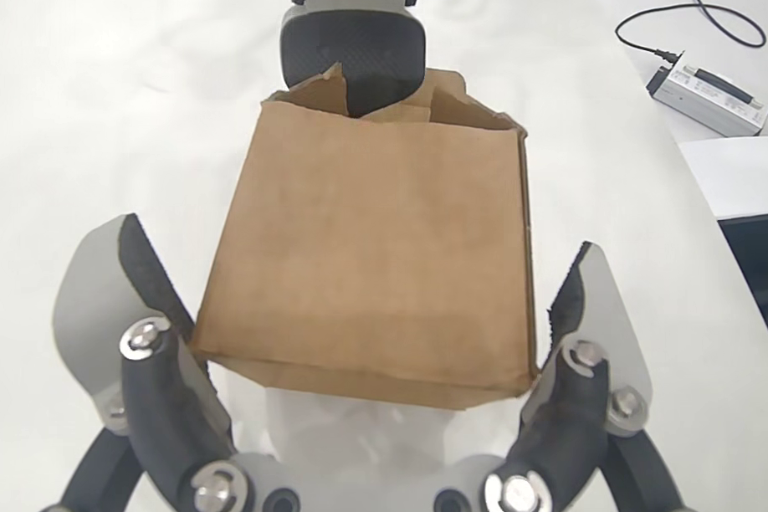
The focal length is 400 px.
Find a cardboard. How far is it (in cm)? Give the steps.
Location: (372, 267)
Edges: (228, 213), (529, 249)
Apparent size = √((529 - 228)² + (249 - 213)²) = 303 px
Physical size ≈ 8.5 cm
Distance from the camera = focal length · physical size / apparent size = 400 · 8.5 / 303 = 11.2 cm
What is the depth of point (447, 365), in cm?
9.9
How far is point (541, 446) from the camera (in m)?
0.070
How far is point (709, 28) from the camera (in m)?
1.124
